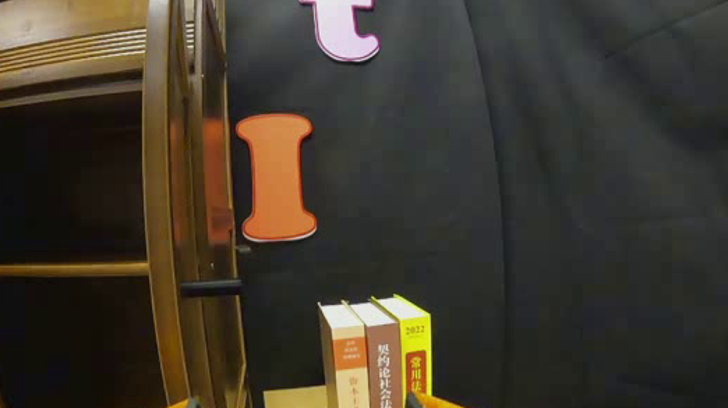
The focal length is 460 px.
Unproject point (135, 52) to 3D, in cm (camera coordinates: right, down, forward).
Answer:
(-25.0, -19.5, 42.4)

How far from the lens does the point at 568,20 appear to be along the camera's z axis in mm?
868

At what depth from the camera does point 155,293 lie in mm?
164

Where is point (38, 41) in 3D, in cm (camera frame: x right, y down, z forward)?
(-38.5, -22.7, 39.8)

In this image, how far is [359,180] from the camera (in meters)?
1.02

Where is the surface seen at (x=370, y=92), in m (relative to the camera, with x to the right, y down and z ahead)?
(0.020, -0.303, 1.043)

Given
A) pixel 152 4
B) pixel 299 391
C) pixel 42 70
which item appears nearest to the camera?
pixel 152 4

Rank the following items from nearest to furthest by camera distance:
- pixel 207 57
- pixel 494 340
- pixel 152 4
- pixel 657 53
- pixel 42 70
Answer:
pixel 152 4 → pixel 42 70 → pixel 207 57 → pixel 657 53 → pixel 494 340

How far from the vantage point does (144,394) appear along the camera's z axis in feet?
2.08

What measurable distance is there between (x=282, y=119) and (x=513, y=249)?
665 millimetres

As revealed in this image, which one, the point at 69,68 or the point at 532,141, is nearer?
the point at 69,68

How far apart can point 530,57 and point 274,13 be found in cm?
64.6

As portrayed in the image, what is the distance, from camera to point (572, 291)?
906 mm

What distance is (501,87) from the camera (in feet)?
3.57

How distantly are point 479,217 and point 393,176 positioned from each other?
0.24m

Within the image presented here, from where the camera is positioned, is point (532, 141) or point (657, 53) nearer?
point (657, 53)

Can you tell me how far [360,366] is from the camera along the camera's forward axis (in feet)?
1.71

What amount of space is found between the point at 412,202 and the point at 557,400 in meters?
0.66

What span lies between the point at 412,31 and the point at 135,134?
745mm

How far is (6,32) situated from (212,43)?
0.30 m

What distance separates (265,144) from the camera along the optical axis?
0.97 m

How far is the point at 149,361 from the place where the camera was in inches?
29.15

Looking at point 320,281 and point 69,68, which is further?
point 320,281
